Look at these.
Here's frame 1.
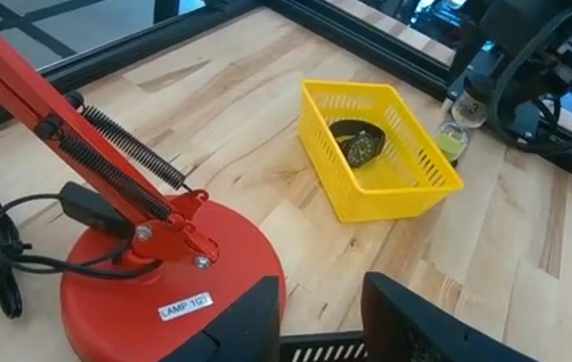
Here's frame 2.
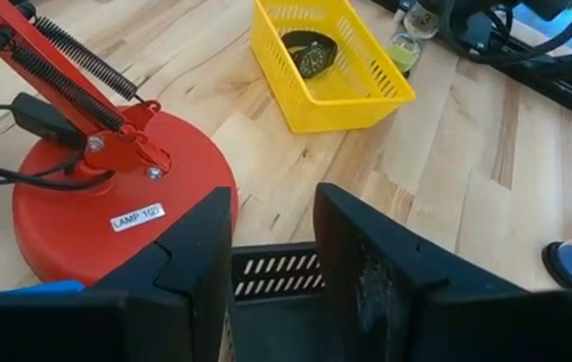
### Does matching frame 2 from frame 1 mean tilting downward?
yes

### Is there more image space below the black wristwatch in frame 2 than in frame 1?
yes

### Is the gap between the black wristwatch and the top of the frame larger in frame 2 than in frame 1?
no

